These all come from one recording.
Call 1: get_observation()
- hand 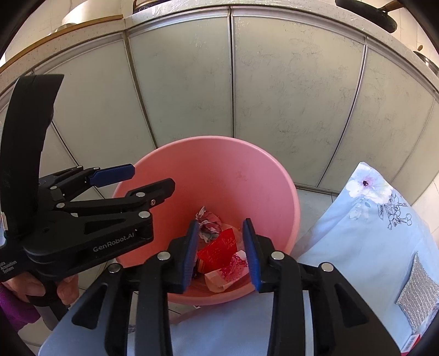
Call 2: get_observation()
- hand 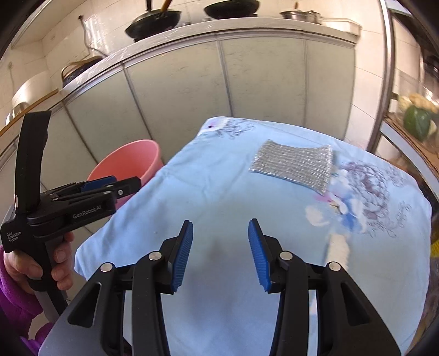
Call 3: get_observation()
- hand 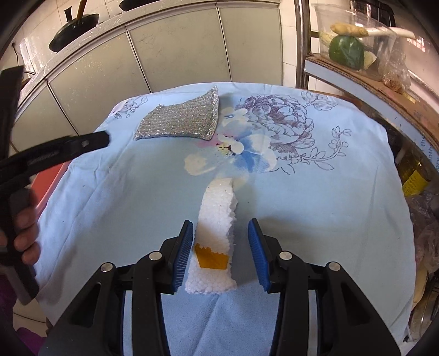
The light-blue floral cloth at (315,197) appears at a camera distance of 0.134 m.
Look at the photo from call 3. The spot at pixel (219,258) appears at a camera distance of 0.104 m.
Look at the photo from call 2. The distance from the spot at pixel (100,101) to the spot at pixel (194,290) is 0.814 m.
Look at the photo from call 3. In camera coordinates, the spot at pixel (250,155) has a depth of 0.176 m.
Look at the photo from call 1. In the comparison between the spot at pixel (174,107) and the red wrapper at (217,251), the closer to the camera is the red wrapper at (217,251).
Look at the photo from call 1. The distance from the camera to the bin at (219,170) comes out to 0.287 m.
